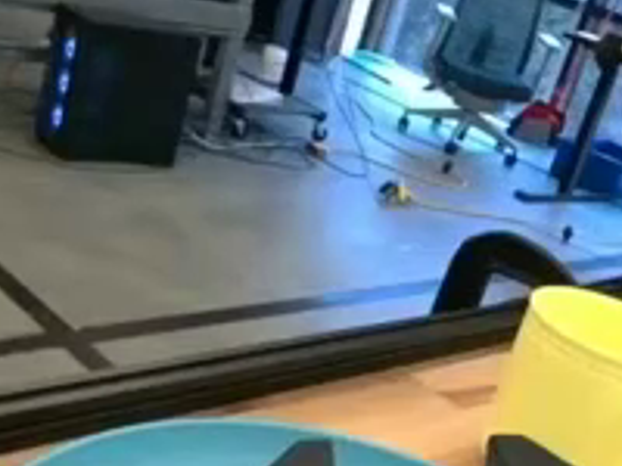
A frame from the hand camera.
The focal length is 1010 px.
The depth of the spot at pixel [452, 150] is 5.43 m.
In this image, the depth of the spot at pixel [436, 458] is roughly 0.50 m.
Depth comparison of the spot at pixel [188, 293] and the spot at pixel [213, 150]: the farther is the spot at pixel [213, 150].
